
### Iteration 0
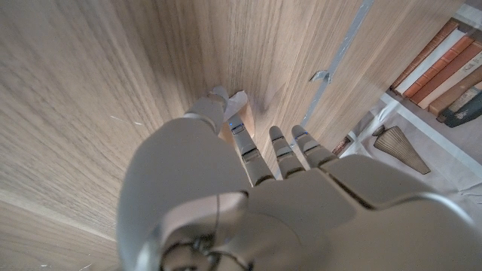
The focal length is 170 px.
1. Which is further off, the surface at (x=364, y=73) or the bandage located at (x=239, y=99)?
surface at (x=364, y=73)
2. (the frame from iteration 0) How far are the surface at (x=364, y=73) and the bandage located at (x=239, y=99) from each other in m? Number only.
0.249
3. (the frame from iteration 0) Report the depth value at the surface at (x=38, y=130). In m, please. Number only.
0.113

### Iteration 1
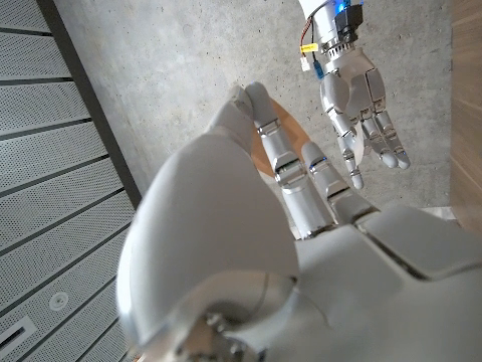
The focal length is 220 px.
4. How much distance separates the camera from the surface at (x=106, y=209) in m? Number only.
1.284
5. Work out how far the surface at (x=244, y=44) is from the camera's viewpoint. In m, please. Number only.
0.854
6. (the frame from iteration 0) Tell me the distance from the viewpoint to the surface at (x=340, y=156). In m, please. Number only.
0.598
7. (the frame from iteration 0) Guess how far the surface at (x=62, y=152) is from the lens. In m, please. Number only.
0.132
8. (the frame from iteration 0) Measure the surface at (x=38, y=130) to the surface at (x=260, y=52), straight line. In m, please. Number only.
0.175
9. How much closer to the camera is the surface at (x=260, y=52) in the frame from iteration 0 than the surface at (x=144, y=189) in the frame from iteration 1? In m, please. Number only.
1.273
